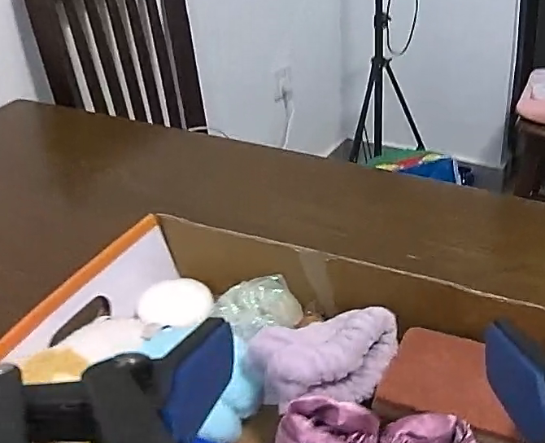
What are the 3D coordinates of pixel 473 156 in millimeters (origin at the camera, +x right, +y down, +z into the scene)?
(661, -213, 1926)

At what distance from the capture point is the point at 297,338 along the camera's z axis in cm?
36.5

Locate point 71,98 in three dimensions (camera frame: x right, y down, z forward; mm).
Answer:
(-343, -202, 973)

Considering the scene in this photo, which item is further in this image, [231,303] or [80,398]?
[231,303]

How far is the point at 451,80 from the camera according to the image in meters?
1.82

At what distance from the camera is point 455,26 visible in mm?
1720

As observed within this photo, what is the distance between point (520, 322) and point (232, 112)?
4.195ft

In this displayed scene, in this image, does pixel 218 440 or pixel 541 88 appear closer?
pixel 218 440

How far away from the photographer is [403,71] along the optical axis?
1859mm

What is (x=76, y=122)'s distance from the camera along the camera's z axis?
844 millimetres

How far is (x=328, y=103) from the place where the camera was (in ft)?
6.55

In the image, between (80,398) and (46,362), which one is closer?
(80,398)

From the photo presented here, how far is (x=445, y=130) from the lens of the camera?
1915mm

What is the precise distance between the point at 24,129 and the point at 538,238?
71.1cm

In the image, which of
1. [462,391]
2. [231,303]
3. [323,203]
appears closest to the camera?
[462,391]

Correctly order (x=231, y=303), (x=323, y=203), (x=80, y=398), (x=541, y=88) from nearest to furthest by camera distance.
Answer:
(x=80, y=398) → (x=231, y=303) → (x=323, y=203) → (x=541, y=88)

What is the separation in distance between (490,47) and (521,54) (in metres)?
0.11

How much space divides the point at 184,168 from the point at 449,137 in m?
1.42

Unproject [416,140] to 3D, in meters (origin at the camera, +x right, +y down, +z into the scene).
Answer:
(0.463, -0.262, 1.917)

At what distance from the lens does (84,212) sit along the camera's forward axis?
635 mm

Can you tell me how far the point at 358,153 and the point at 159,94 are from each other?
0.91m

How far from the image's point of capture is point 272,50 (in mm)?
1639

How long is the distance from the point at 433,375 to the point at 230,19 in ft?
4.14
